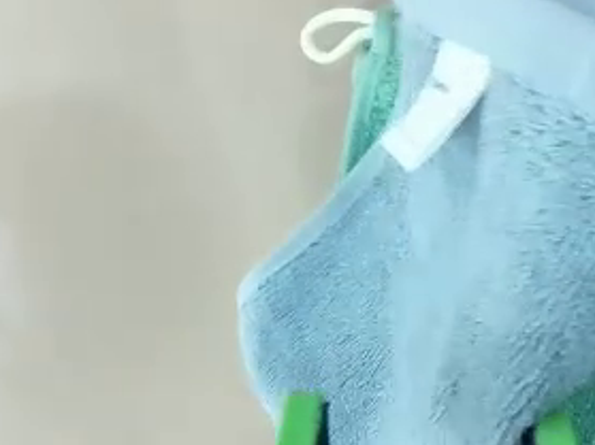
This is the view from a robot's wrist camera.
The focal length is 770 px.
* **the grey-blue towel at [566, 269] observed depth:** 13.1 centimetres
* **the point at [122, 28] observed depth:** 42.1 centimetres
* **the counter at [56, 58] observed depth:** 47.3 centimetres
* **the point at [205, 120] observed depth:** 38.5 centimetres
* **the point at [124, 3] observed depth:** 41.7 centimetres
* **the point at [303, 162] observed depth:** 34.6 centimetres
